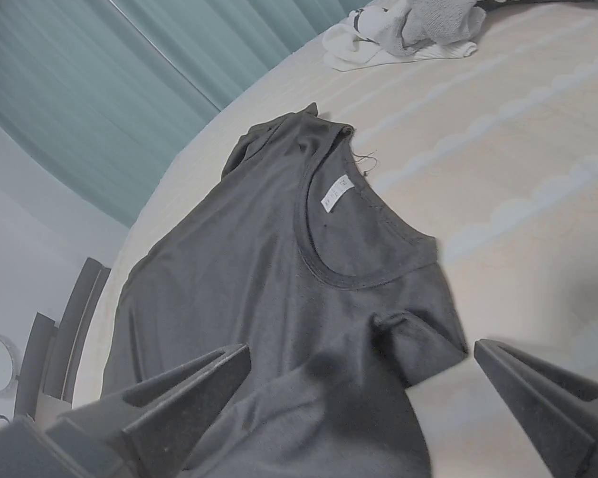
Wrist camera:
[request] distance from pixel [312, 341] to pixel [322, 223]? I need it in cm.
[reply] 9.0cm
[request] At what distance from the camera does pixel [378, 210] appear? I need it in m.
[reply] 0.164m
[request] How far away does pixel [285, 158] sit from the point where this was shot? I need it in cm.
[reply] 29.7cm
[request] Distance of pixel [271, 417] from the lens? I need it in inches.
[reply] 5.3in
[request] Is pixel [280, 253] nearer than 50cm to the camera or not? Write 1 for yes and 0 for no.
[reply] 1
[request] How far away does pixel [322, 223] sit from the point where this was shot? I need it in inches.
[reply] 7.7in
